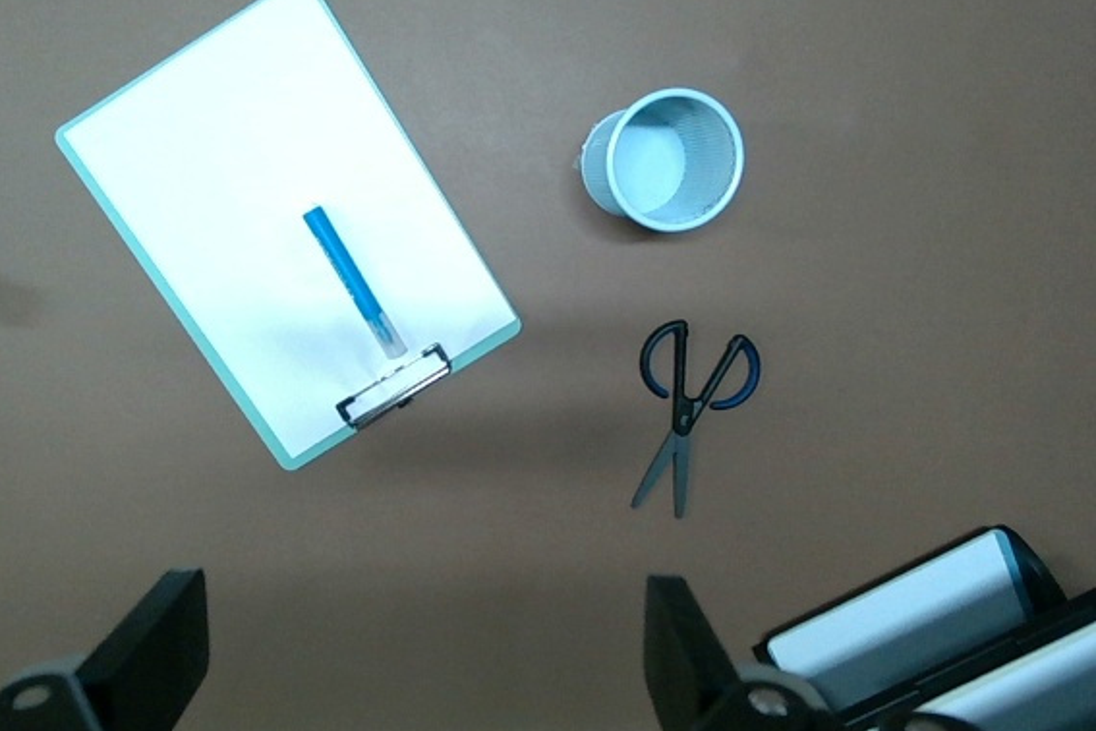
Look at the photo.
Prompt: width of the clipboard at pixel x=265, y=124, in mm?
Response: About 221 millimetres

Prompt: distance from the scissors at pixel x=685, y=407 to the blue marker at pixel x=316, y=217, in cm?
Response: About 32.5 centimetres

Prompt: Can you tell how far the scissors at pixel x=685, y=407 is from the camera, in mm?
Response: About 603 millimetres

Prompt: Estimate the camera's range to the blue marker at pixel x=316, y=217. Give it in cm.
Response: About 54.9 centimetres

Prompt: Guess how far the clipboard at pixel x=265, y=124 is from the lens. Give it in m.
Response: About 0.554 metres

